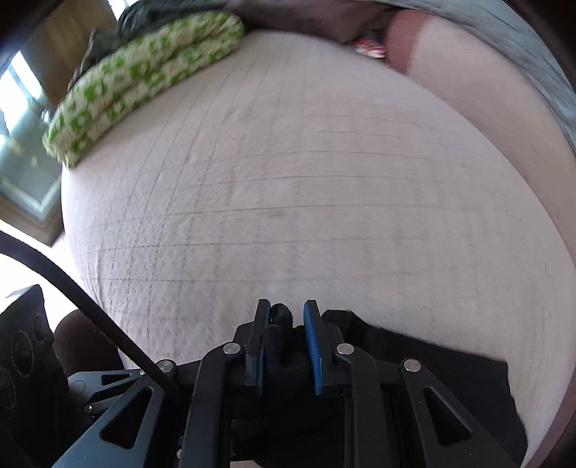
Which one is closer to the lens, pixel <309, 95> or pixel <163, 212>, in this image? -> Pixel <163, 212>
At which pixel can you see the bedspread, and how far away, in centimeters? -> <288, 179>, 22 cm
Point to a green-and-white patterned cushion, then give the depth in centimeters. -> <143, 83>, 27 cm
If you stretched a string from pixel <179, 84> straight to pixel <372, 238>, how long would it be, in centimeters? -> Approximately 45 cm
